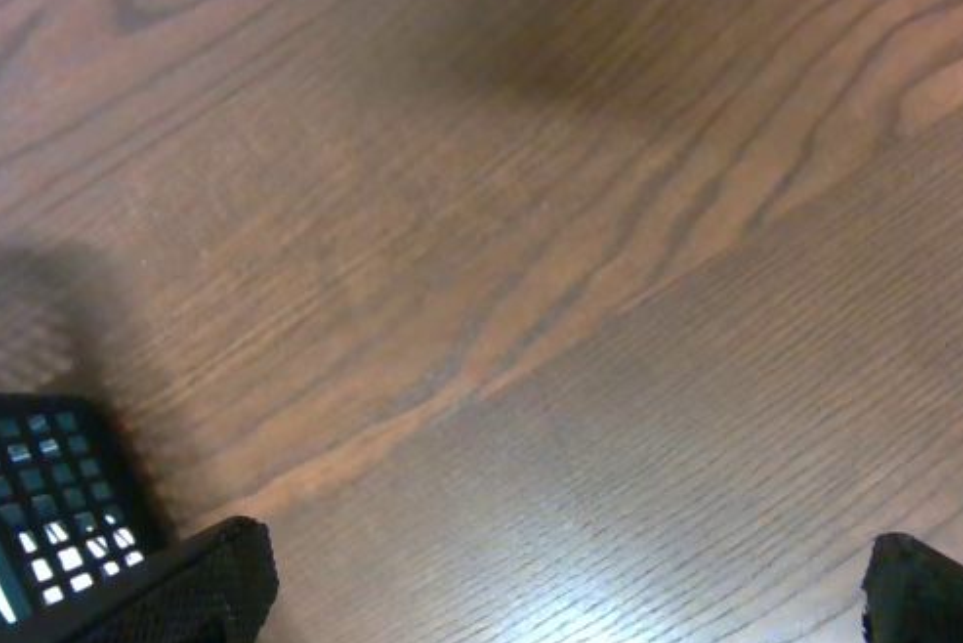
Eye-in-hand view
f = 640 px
Where's the black basket located at (47, 501) relative to the claw, left or right? Use a full sentence.
Answer: To bring the tool in line with the black basket located at (47, 501), nudge it left.
How far ahead, along the approach direction, is the black basket located at (47, 501) from the gripper fingers? Use a full sentence.
Answer: Measured along the approach axis, the fingertips are short of the black basket located at (47, 501) by 13.6cm.
